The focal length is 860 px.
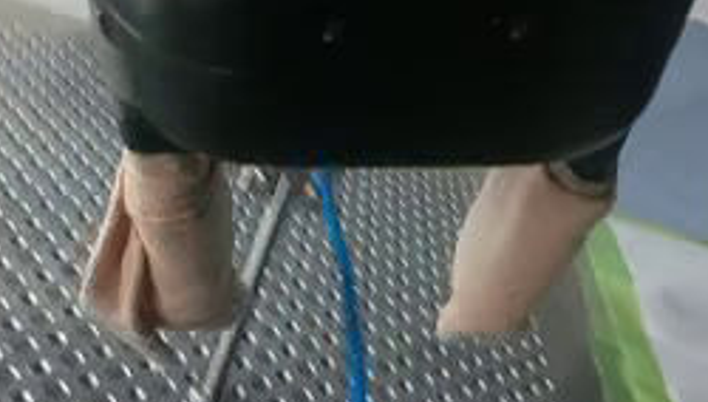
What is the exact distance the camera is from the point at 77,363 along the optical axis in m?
0.35

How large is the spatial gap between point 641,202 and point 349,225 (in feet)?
1.14

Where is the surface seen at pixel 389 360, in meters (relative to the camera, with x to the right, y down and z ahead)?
(0.018, 0.080, 0.428)

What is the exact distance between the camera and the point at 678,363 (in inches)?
20.91

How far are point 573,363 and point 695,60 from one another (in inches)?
27.10

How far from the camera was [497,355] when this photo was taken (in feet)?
1.53

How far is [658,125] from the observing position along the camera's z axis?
903 mm

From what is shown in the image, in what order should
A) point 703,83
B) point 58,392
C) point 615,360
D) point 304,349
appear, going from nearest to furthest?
1. point 58,392
2. point 304,349
3. point 615,360
4. point 703,83

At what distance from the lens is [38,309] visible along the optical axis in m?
0.37

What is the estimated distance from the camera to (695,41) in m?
1.11

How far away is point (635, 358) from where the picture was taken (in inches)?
20.29

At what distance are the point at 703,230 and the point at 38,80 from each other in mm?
559

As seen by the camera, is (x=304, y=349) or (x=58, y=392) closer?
(x=58, y=392)

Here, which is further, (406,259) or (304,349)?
(406,259)

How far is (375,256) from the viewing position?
51.7 cm

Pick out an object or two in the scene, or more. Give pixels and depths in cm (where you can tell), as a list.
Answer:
- cable [352,360]
- thin metal post [256,261]: 32.4 cm

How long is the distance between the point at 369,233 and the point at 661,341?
0.634 ft

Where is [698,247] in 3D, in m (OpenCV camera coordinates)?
(0.279, 0.039, 0.721)
